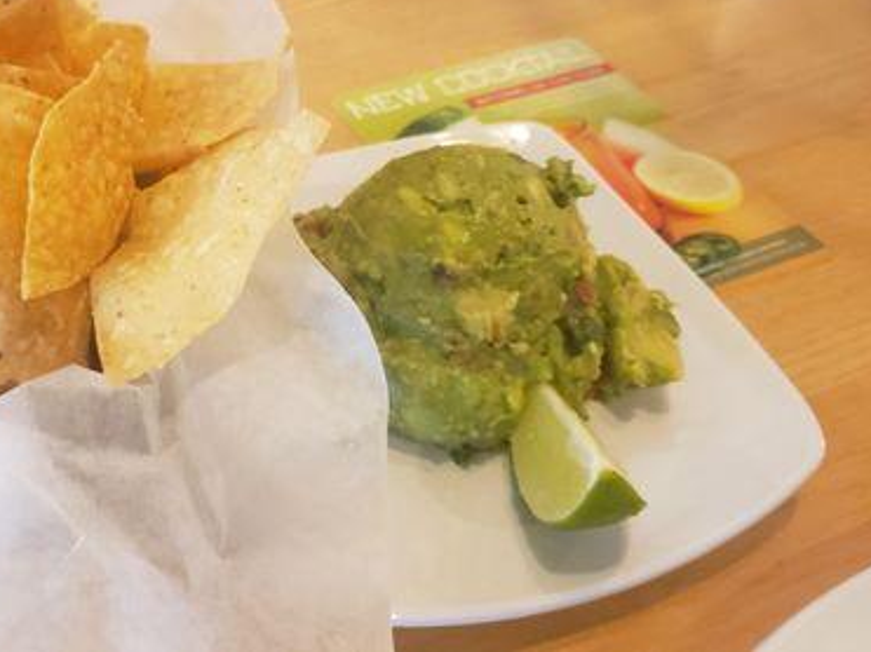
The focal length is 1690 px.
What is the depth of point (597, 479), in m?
0.450
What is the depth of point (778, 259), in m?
0.584
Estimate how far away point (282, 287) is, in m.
0.448
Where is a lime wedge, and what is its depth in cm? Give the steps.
Location: (566, 467)
Edge pixels: (524, 406), (609, 524)
Size in pixels = sqrt((609 - 524)**2 + (524 - 406)**2) = 145 px
True size ~ 4.0 cm
Distance from the camera = focal length * true size / size in pixels = 1690 * 4.0 / 145 = 46.6 cm
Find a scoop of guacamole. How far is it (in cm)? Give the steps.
Location: (487, 291)
Edge pixels: (327, 207), (660, 381)
Size in pixels = sqrt((660 - 327)**2 + (381 - 207)**2) = 376 px
True size ~ 11.2 cm
Distance from the camera = focal length * true size / size in pixels = 1690 * 11.2 / 376 = 50.3 cm
